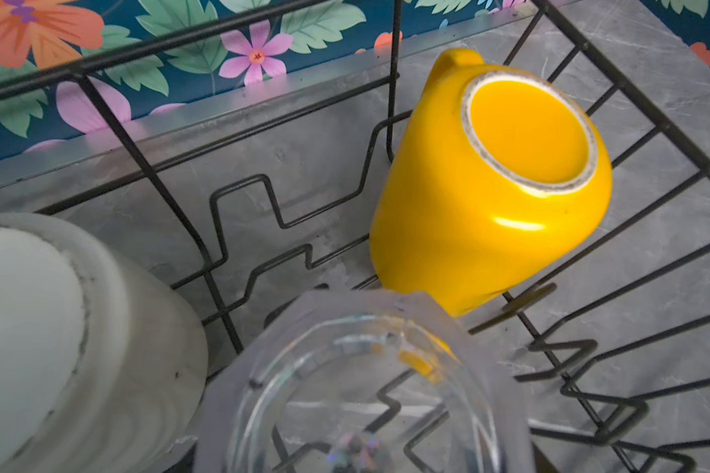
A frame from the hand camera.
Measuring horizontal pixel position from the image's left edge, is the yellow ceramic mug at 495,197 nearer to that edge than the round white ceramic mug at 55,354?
No
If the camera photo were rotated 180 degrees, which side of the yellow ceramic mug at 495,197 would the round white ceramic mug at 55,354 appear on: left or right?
Right
